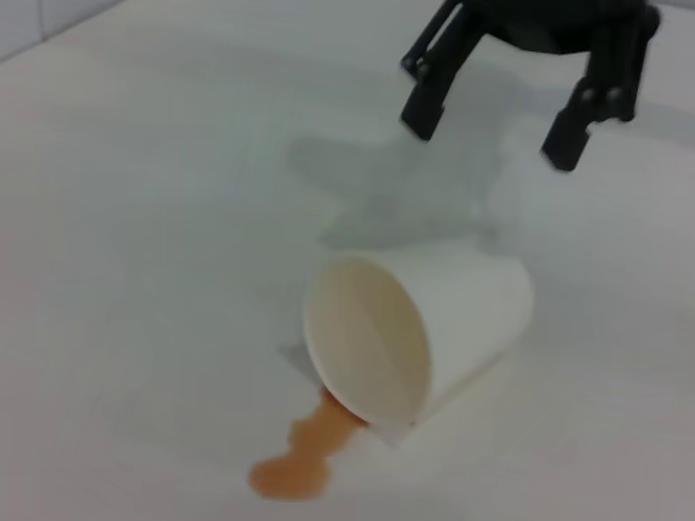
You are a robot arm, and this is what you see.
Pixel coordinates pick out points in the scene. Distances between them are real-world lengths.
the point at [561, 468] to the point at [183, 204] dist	10 inches
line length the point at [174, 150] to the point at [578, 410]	11 inches
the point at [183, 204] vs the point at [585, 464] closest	the point at [585, 464]
